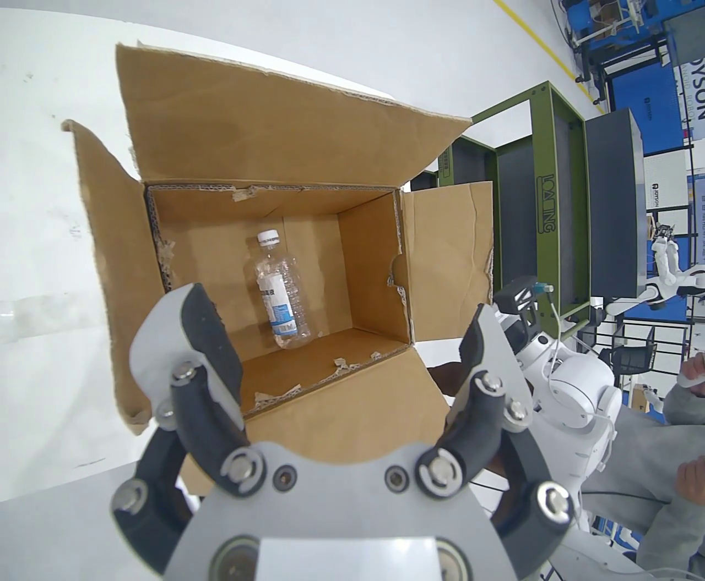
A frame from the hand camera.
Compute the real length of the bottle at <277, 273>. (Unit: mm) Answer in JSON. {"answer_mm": 182}
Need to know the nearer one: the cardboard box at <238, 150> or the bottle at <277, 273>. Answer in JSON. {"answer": "cardboard box"}
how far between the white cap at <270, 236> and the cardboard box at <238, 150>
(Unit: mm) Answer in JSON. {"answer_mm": 179}
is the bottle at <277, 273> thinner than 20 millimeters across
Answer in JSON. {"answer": false}
